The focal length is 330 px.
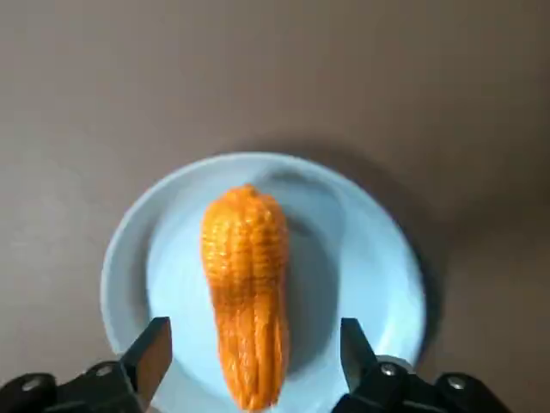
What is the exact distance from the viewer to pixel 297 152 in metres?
0.183

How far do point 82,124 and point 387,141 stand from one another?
0.172 m

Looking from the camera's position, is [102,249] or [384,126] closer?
[384,126]

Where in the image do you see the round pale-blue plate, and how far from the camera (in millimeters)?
(369, 275), 192 millimeters

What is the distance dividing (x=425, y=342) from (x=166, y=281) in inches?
6.40

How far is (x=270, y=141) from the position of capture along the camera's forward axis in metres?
0.183

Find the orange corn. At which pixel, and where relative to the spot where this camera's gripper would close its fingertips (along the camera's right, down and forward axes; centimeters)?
[247,293], offset (-0.5, -1.4, 0.2)

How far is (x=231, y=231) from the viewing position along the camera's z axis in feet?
0.499

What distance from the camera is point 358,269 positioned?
0.191m

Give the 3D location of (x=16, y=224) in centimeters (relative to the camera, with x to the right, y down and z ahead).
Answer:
(-16.3, 1.1, 20.8)

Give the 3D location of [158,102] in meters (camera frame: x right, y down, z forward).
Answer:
(-0.065, -0.058, 0.183)

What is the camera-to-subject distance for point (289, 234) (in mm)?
190

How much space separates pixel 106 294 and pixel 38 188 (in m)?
0.077

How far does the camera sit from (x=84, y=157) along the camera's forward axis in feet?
0.637

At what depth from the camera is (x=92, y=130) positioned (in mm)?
190

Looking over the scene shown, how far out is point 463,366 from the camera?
202 millimetres

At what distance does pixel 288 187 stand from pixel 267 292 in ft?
0.190

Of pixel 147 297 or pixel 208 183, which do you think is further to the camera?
pixel 147 297
